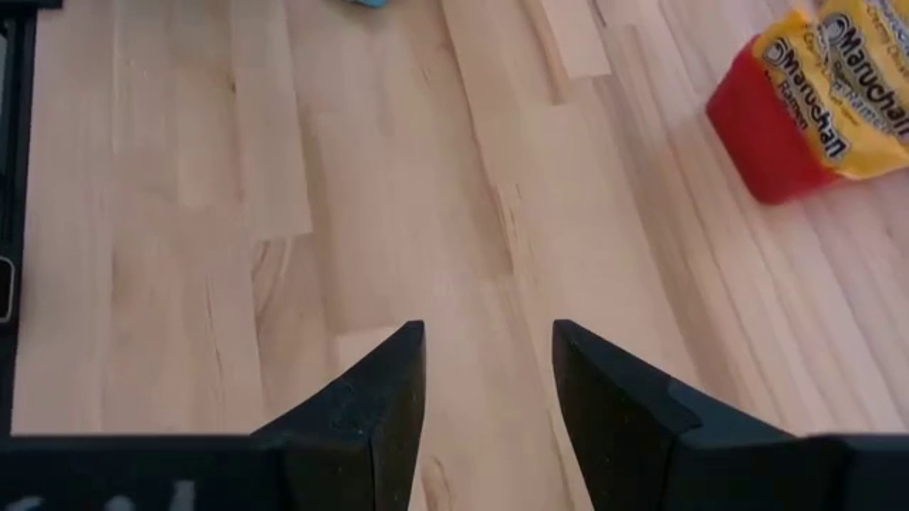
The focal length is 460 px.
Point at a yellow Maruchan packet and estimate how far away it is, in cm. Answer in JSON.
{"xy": [854, 146], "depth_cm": 29.5}
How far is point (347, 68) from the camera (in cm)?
38.8
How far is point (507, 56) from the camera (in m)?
0.406
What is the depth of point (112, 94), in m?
0.361
